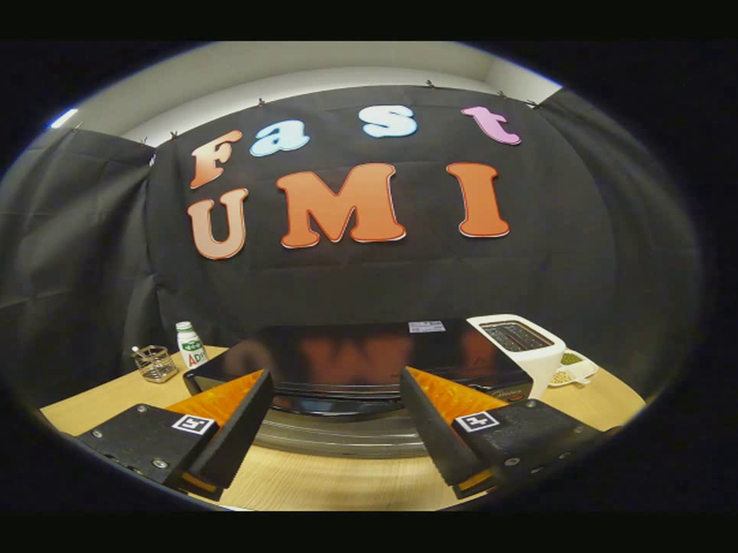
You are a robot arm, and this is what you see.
Question: What's the depth to the toaster oven at (361, 365)?
Answer: ~25.9 centimetres

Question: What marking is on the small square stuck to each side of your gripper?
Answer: A black-and-white fiducial tag pattern

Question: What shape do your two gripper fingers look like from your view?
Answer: They look like triangular wedges that taper to a point.

Question: I want to know how far the toaster oven at (361, 365) is from pixel (290, 296).
Answer: ~54.3 centimetres

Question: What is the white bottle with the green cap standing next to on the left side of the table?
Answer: A small wire-like container

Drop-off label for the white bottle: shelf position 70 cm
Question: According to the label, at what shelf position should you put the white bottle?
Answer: The white bottle should go at shelf position 70 cm.

